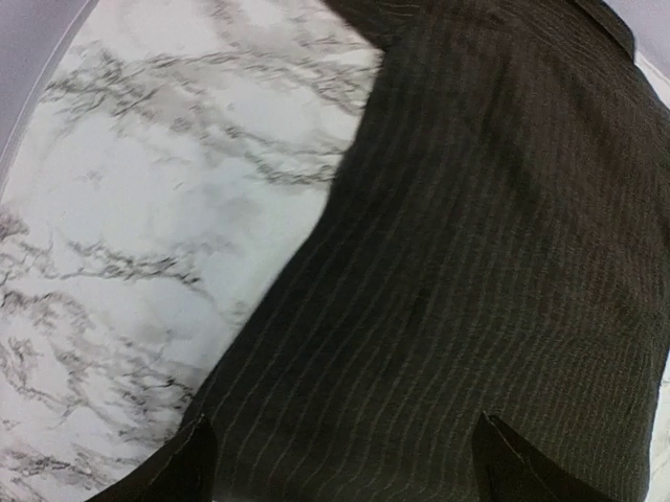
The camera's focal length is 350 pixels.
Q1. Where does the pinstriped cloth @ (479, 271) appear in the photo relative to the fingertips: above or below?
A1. above

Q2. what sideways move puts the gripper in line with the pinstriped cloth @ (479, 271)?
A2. 3.7 inches to the right

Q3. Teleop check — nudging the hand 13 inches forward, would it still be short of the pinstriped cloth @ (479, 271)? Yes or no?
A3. no

